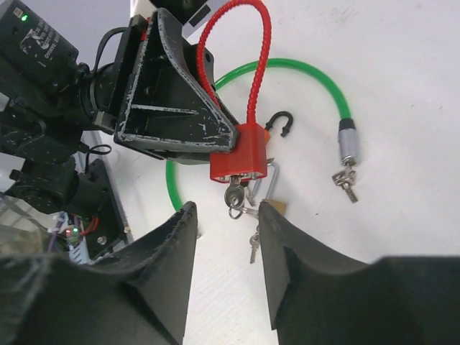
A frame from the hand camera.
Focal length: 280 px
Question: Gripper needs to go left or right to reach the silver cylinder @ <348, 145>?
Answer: Pretty sure it's right.

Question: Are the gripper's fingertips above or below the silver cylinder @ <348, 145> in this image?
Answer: The gripper's fingertips appear below the silver cylinder @ <348, 145> in the image.

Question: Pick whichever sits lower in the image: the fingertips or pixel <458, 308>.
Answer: In the image, pixel <458, 308> appears lower than the fingertips.

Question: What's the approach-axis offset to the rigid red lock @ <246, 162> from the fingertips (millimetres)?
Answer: Around 24 mm to go.

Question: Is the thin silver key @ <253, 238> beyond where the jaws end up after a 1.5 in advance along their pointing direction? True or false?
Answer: true

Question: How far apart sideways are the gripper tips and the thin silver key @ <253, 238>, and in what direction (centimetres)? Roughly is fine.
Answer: Just about 3 cm to the right.

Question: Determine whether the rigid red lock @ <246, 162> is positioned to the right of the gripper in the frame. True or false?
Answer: true

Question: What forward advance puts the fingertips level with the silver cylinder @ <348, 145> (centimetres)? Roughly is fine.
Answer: Estimated 14 cm.

